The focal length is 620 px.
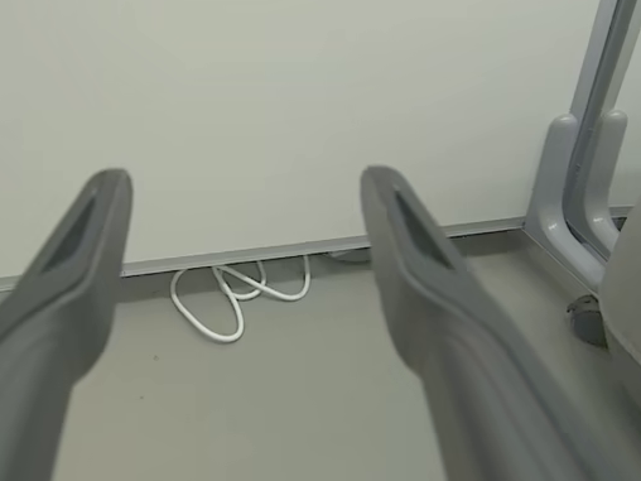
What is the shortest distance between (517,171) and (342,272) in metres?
0.285

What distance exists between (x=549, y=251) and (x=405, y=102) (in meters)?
0.318

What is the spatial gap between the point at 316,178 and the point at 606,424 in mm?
427

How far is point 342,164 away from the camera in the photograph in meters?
0.786

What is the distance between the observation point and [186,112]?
68.2cm

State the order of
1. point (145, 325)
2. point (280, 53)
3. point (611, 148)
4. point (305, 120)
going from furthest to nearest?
point (611, 148)
point (145, 325)
point (305, 120)
point (280, 53)

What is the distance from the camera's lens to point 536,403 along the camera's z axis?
0.067 m

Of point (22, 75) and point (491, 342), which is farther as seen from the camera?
point (22, 75)

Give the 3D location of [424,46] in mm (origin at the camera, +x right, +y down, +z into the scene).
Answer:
(125, -231, 719)

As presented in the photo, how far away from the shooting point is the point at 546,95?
817 mm

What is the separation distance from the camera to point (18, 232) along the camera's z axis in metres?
0.711

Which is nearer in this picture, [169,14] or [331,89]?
[169,14]

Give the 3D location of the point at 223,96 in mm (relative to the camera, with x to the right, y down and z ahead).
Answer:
(-108, -164, 682)

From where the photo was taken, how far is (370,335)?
83.2 cm

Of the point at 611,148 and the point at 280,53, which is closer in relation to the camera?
the point at 280,53

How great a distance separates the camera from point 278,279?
0.901m

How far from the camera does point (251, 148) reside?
0.734 meters

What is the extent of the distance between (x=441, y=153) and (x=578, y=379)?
31.7cm

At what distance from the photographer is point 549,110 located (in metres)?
0.834

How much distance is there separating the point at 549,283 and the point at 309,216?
0.375 m

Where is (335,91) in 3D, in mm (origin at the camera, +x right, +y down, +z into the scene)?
(19, -177, 720)

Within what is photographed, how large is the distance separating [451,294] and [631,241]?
657 mm

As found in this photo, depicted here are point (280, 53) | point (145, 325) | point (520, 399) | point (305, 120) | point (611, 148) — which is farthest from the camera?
point (611, 148)
